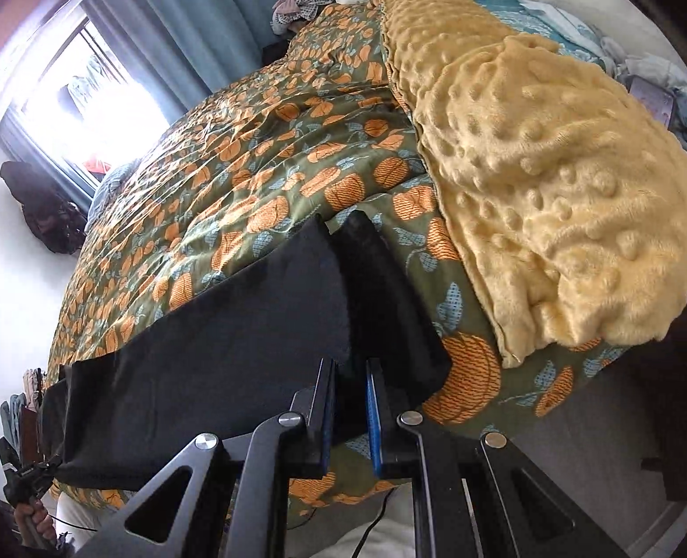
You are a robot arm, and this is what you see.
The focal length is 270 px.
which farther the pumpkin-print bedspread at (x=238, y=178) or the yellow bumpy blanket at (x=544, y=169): the pumpkin-print bedspread
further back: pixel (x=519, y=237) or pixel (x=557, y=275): pixel (x=519, y=237)
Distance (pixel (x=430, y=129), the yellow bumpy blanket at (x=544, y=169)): 8.9 centimeters
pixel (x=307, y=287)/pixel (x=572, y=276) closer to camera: pixel (x=572, y=276)
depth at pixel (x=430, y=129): 15.6 centimeters
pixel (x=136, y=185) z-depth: 77.7 centimeters
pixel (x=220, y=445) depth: 6.0 centimeters
